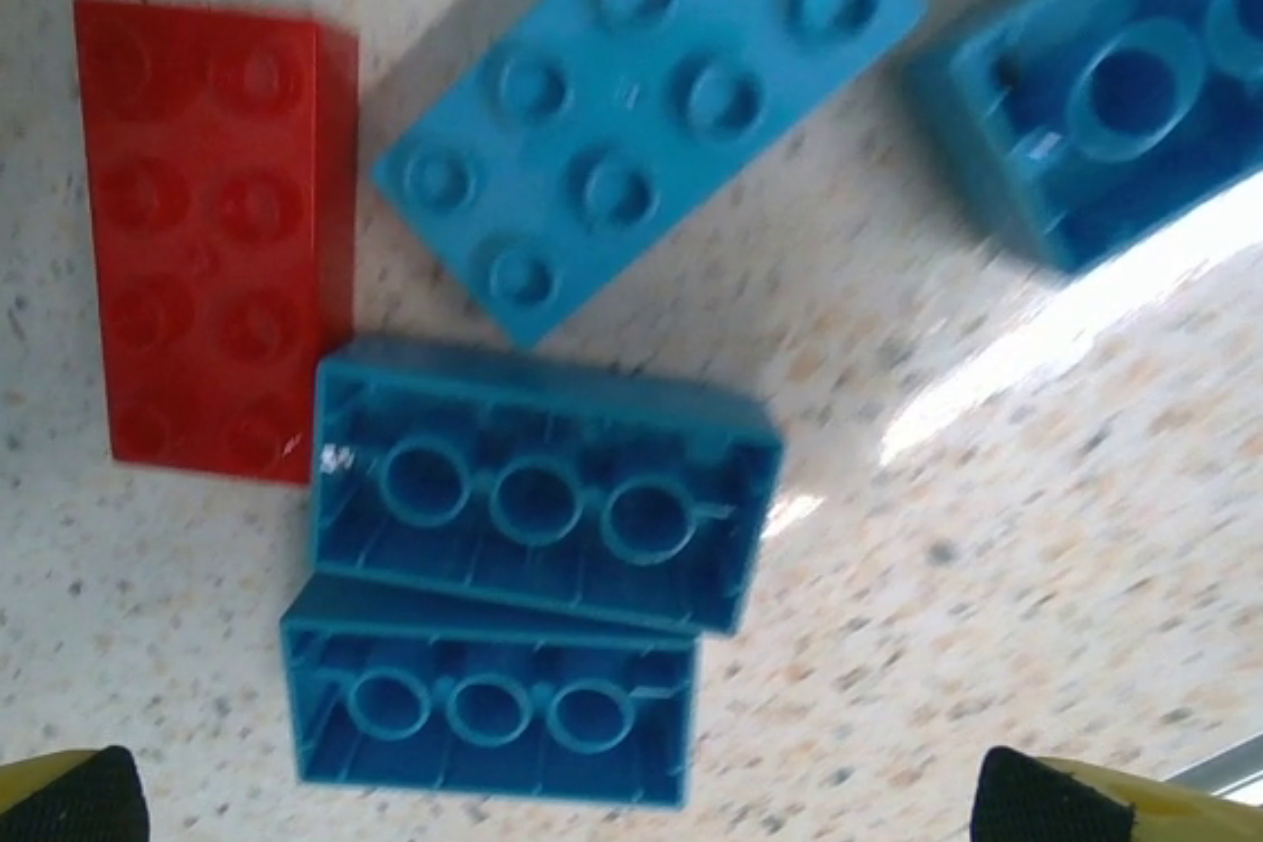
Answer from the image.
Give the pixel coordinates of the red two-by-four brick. 211,234
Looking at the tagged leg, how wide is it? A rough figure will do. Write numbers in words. Not in the image
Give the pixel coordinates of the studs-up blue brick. 648,99
